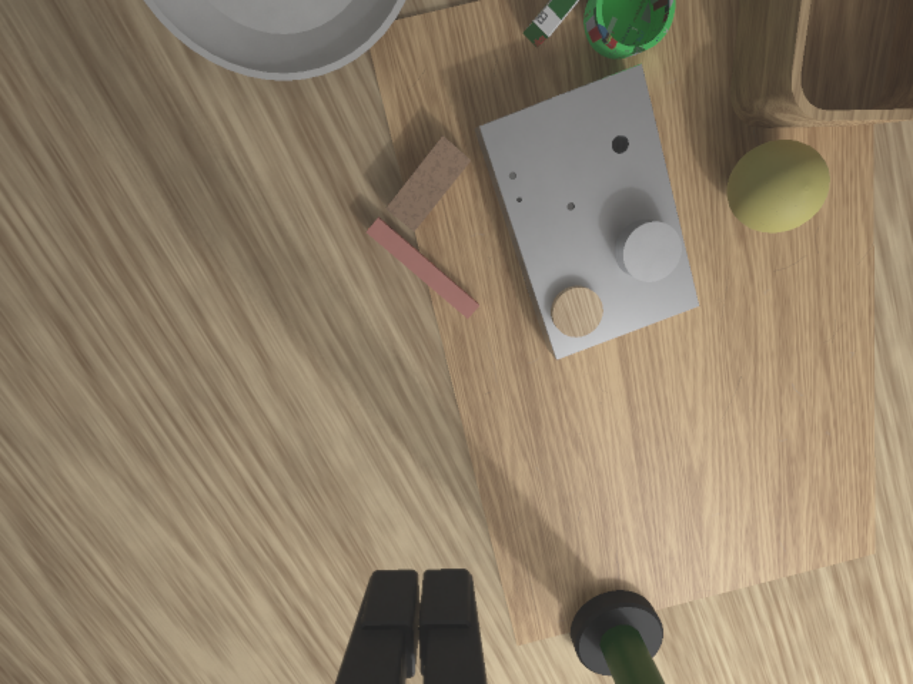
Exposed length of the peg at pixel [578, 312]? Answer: 0.7 cm
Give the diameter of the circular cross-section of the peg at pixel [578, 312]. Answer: 4.0 cm
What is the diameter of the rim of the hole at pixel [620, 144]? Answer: 1.3 cm
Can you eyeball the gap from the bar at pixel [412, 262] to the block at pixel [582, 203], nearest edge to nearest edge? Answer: 4.2 cm
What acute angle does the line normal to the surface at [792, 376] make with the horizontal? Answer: 90 degrees
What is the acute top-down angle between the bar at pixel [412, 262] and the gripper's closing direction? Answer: 43 degrees
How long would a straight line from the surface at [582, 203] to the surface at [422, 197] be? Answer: 12.0 cm
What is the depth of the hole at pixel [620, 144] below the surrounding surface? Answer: 2.5 cm
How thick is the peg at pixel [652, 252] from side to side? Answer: 4.5 cm
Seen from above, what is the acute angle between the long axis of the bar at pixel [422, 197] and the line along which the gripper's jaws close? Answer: 49 degrees
